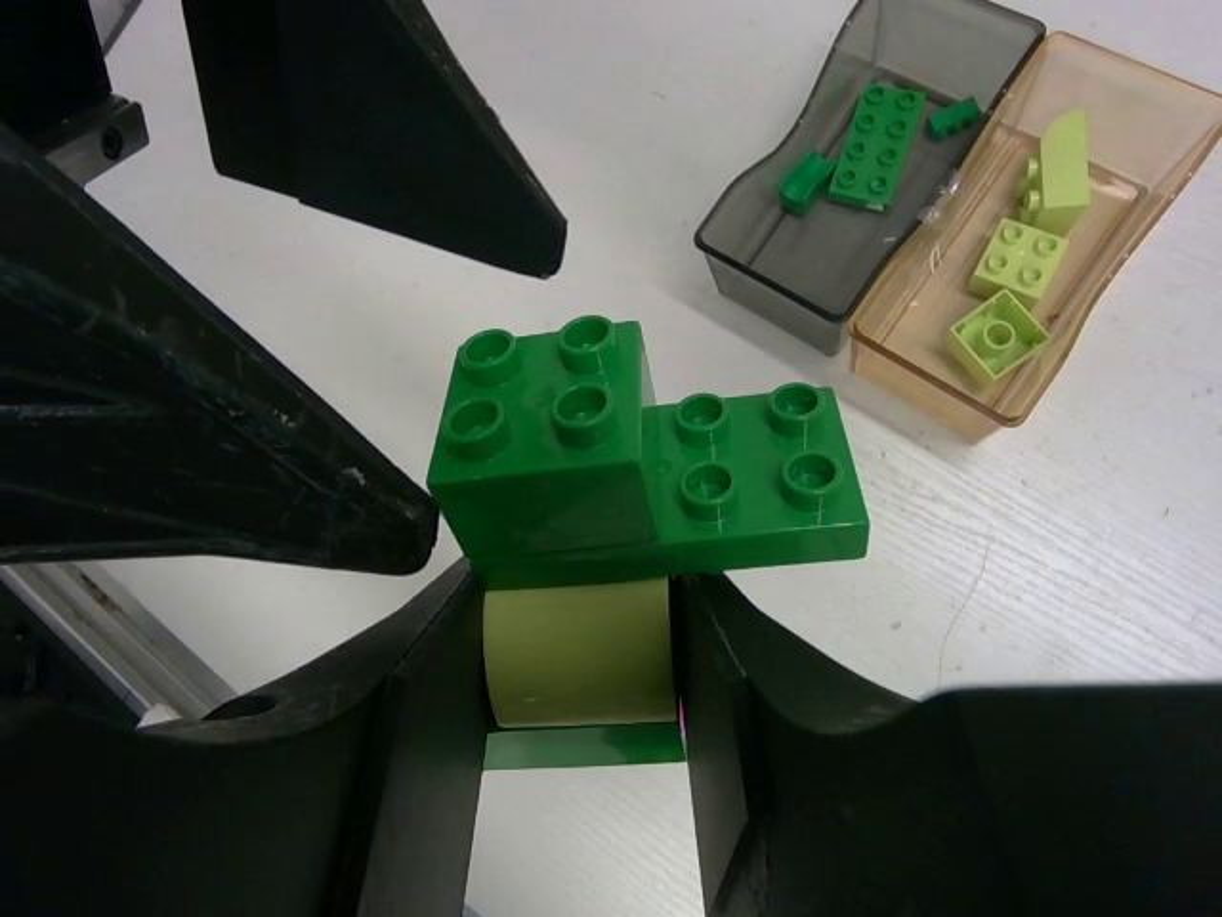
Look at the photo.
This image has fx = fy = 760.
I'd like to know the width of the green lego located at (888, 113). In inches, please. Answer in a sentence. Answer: Edge to edge, the green lego located at (888, 113) spans 1.2 inches.
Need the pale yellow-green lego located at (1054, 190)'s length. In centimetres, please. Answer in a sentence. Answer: The estimated length of the pale yellow-green lego located at (1054, 190) is 5.0 centimetres.
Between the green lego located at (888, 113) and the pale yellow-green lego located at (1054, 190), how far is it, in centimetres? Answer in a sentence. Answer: From the pale yellow-green lego located at (1054, 190) to the green lego located at (888, 113) it is 9.3 centimetres.
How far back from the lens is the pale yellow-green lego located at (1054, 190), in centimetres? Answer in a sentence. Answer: The camera sees the pale yellow-green lego located at (1054, 190) at a depth of 33.9 centimetres.
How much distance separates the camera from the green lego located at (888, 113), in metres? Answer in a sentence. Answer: The green lego located at (888, 113) appears at a camera distance of 0.384 metres.
